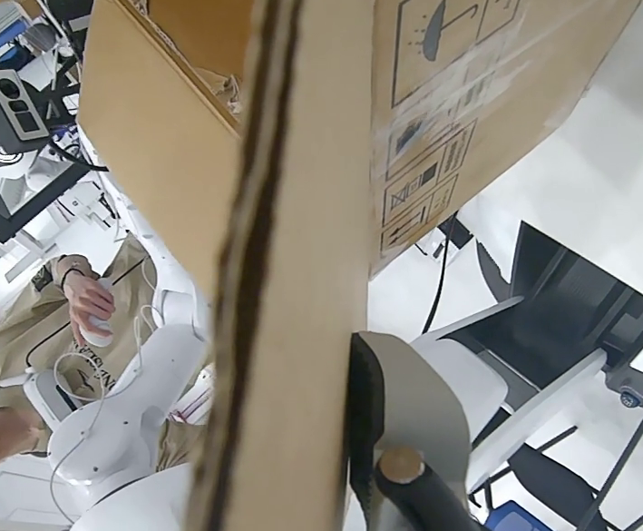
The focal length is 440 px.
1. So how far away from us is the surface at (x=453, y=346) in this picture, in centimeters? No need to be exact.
65 centimeters
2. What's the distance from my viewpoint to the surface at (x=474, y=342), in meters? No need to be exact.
0.78 meters
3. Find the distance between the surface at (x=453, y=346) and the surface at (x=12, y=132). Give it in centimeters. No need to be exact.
58 centimeters
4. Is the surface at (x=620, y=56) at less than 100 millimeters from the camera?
no
